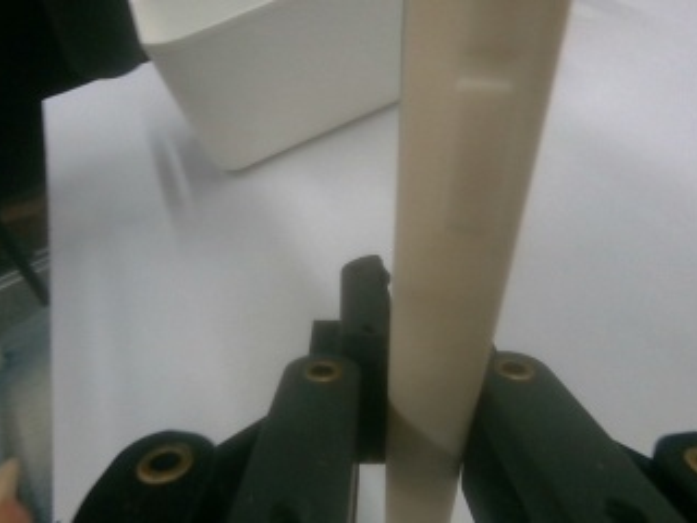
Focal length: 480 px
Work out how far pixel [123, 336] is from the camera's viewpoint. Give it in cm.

roughly 24.7 cm

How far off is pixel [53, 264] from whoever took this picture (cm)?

roughly 29.4 cm

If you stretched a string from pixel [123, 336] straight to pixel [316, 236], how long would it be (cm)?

roughly 11.5 cm

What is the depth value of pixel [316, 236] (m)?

roughly 0.267 m

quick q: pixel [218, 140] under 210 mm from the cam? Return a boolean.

false

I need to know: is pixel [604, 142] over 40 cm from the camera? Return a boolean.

false

